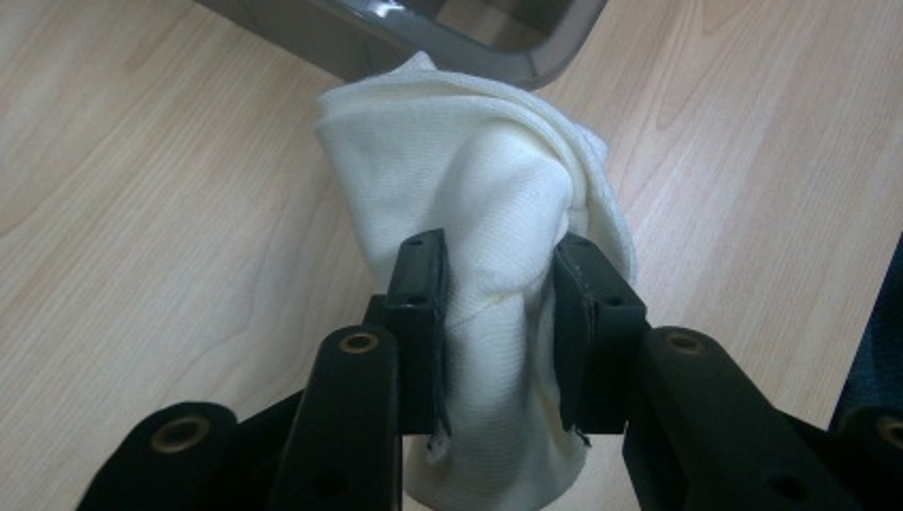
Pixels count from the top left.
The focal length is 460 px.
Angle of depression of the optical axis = 81°
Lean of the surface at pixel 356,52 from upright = 5°
